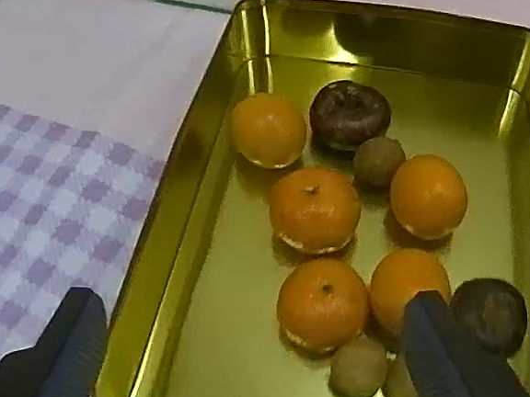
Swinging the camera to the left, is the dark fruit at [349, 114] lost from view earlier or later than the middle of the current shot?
earlier

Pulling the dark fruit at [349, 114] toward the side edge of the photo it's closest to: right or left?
right

